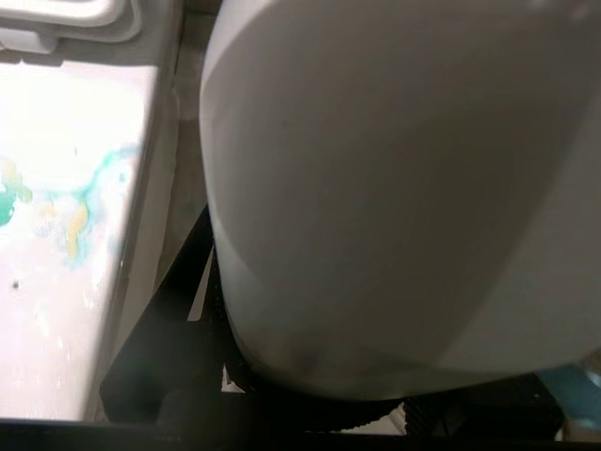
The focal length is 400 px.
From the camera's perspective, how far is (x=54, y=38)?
0.569 feet

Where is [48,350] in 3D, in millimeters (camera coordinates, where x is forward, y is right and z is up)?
(181, -119, -59)

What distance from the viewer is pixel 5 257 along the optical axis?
18.2 cm

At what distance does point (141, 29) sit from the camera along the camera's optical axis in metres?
0.19

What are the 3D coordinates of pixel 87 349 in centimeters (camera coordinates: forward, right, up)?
(18.4, -10.1, -5.9)

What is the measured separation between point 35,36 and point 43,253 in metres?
0.10

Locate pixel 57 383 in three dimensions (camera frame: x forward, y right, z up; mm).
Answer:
(180, -114, -74)

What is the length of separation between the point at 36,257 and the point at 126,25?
116 millimetres

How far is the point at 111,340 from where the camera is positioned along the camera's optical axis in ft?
0.65

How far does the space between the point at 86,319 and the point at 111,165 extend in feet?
0.25

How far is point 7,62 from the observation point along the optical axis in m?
0.18

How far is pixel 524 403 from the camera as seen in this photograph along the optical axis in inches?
2.98

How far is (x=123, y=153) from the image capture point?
0.20 m

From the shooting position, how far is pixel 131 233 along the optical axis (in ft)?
0.66

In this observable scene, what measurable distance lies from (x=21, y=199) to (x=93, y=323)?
69mm

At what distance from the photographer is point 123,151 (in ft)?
0.64

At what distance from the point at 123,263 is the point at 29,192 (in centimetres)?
5.6

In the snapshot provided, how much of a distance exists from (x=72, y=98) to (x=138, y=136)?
3.6cm
